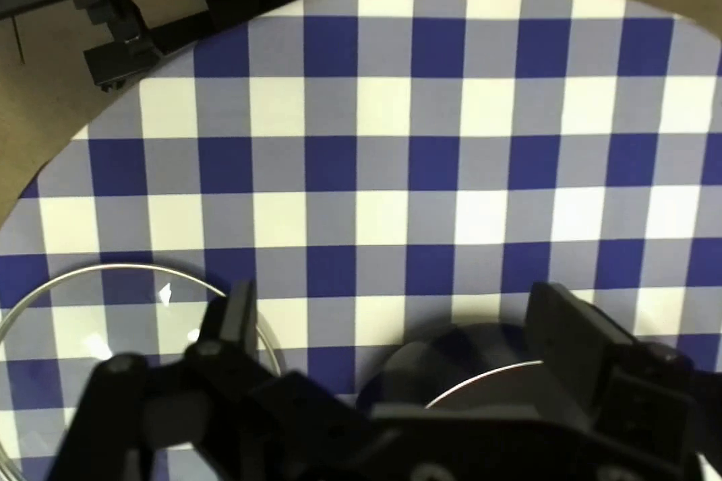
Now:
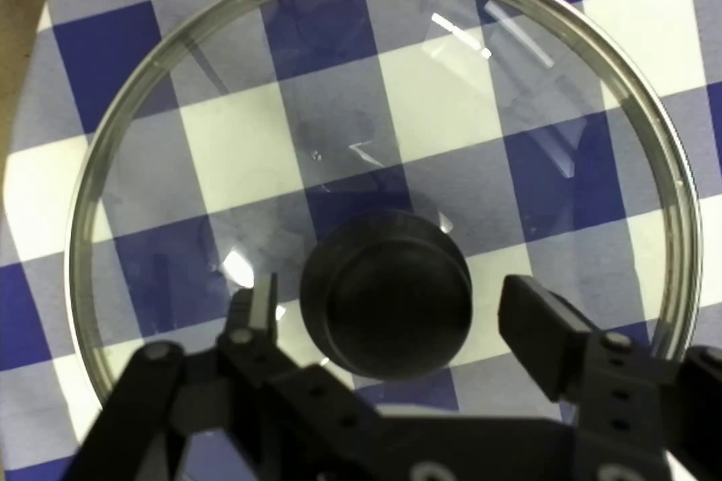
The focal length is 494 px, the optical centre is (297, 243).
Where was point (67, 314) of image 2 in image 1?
out of view
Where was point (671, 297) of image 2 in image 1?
hidden
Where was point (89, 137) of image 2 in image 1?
[2, 310]
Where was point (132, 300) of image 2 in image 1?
[11, 390]
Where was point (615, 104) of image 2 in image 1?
[264, 348]
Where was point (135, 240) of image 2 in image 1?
[18, 363]
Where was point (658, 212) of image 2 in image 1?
hidden
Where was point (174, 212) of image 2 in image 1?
[41, 354]
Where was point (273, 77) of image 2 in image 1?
[103, 302]
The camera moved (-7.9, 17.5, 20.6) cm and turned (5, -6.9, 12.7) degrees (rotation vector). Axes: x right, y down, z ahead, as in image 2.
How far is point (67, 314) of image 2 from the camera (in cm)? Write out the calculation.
Match in image 1: out of view, so can't triangulate
Estimated depth ≈ 20.9 cm
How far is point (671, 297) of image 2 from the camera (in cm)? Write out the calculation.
Match in image 1: hidden, so can't triangulate
Estimated depth ≈ 19.8 cm
